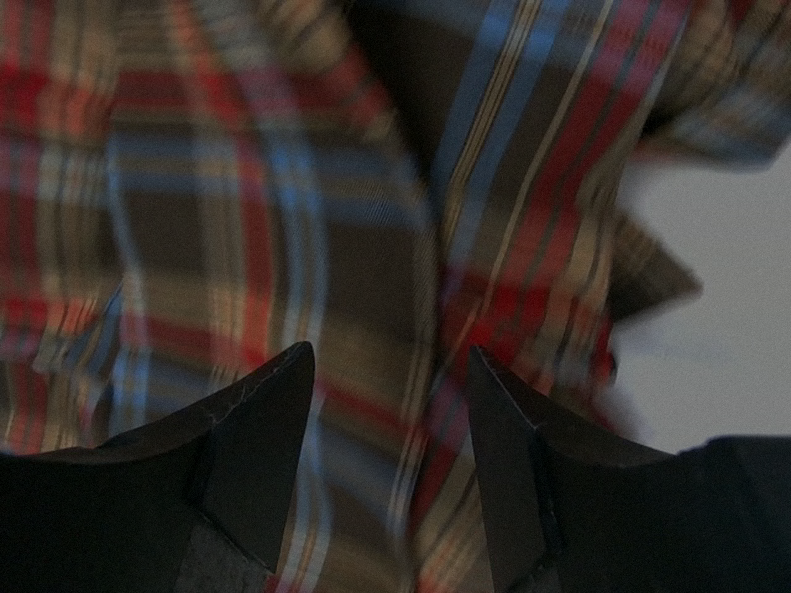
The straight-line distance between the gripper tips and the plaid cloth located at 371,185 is 0.057 meters.
